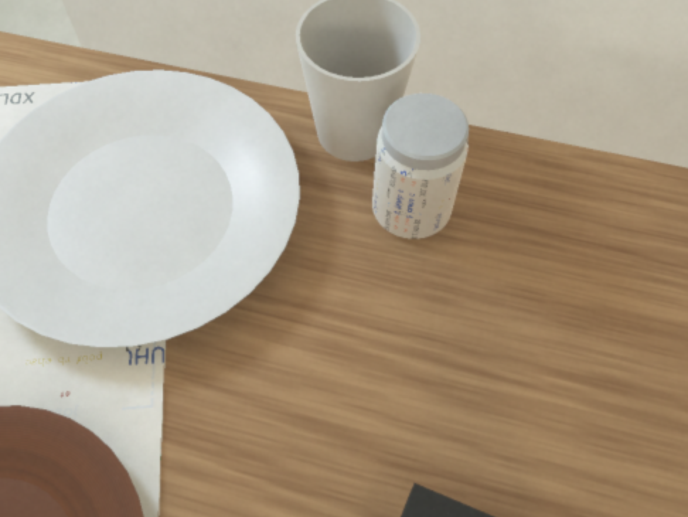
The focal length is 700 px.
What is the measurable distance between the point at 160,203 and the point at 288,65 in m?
0.452

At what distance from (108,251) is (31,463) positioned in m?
0.165

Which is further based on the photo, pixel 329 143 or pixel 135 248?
pixel 329 143

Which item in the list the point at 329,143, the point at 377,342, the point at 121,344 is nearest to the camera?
the point at 121,344

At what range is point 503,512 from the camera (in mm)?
450

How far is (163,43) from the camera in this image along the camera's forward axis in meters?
0.969

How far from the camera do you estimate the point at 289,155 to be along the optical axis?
55.5cm

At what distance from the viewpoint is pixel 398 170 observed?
1.565 feet

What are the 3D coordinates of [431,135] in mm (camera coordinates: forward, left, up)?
(468, -58, 82)

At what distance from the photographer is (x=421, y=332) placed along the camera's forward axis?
0.511m

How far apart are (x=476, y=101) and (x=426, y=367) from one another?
0.517 metres

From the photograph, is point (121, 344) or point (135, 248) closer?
point (121, 344)

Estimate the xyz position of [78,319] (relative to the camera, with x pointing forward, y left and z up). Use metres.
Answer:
(0.492, 0.189, -0.043)

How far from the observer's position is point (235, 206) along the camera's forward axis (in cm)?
55.4

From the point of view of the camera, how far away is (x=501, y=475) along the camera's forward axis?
46.1cm

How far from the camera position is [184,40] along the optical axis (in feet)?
3.128

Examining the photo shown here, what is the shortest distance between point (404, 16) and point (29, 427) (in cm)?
39.3
